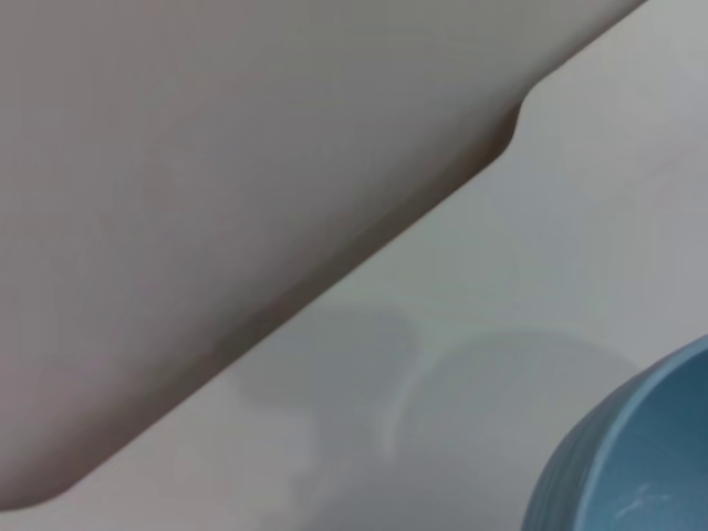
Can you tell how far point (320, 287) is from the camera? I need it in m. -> It's about 0.429 m away.
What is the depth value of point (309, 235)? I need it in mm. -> It's roughly 377 mm from the lens.
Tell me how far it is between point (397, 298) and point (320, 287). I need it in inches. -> approx 3.0 in
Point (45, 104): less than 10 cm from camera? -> no
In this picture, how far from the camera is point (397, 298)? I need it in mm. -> The depth is 369 mm.
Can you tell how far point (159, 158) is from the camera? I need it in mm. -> Maybe 259 mm.
